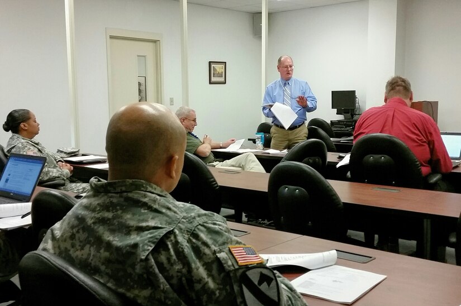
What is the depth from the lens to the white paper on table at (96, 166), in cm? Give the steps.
Opposite edges: (84, 166), (108, 165)
Real size across the view ≈ 19.9 cm
Size in pixels = sqrt((108 - 84)^2 + (166 - 165)^2) = 24 px
Focal length ≈ 480 px
Depth = focal length * real size / size in pixels = 480 * 19.9 / 24 = 398.0 cm
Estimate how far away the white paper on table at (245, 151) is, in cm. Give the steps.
Opposite edges: (231, 151), (263, 151)
Real size across the view ≈ 32.9 cm
Size in pixels = 263 - 231 = 32 px
Depth = focal length * real size / size in pixels = 480 * 32.9 / 32 = 493.5 cm
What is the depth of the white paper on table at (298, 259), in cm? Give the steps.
Opposite edges: (266, 262), (337, 259)
Real size across the view ≈ 22.4 cm
Size in pixels = sqrt((337 - 266)^2 + (262 - 259)^2) = 71 px
Depth = focal length * real size / size in pixels = 480 * 22.4 / 71 = 151.4 cm
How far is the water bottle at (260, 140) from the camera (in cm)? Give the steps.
Opposite edges: (260, 132), (260, 149)
Real size across the view ≈ 18.5 cm
Size in pixels = 149 - 132 = 17 px
Depth = focal length * real size / size in pixels = 480 * 18.5 / 17 = 522.4 cm
